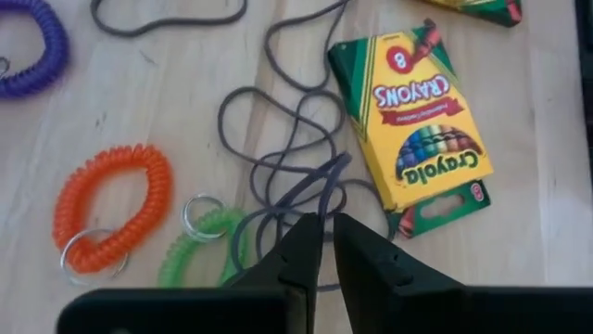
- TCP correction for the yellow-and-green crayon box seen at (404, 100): Right: 5 cm, up: 3 cm
